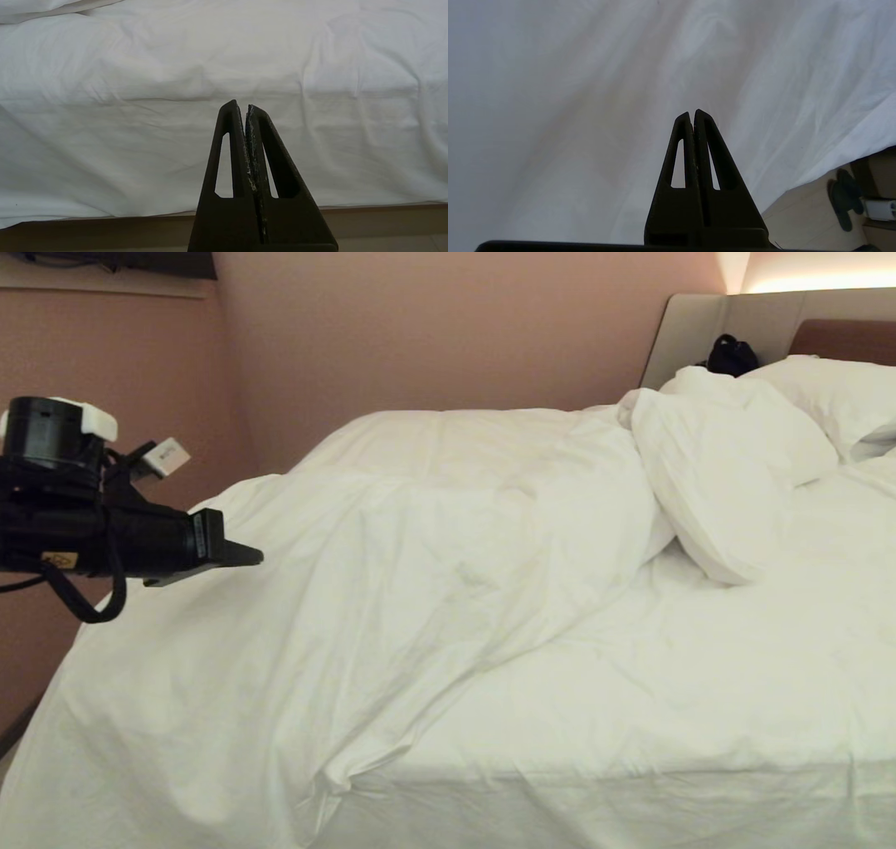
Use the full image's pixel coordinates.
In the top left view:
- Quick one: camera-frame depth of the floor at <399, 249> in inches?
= 28.3
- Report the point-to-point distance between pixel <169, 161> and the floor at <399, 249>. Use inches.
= 27.0
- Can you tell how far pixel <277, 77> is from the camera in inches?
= 13.2
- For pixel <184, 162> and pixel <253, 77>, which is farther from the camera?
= pixel <184, 162>
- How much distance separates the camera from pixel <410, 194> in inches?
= 17.3
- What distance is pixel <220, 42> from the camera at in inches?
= 14.1
